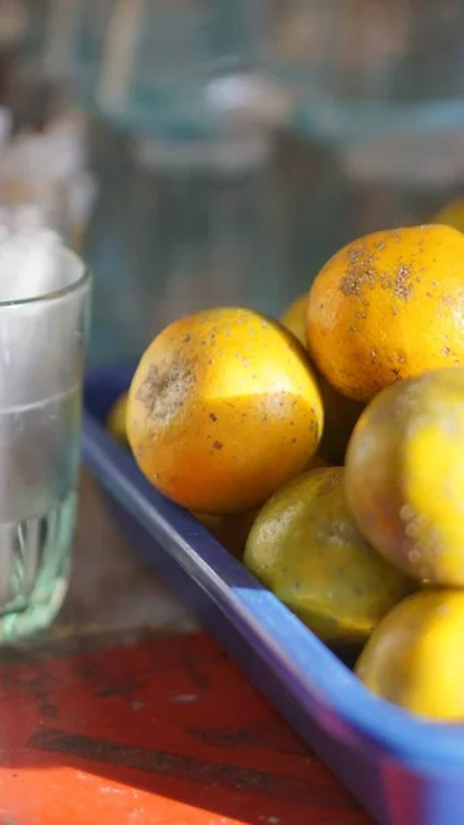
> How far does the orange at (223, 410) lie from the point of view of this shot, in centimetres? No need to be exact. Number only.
56
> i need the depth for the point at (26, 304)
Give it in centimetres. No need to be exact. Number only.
58
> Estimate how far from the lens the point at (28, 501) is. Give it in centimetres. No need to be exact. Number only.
61
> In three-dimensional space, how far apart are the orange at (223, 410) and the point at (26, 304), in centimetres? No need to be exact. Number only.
8
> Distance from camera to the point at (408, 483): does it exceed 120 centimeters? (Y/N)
N.
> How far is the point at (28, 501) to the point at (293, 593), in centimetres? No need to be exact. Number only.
12
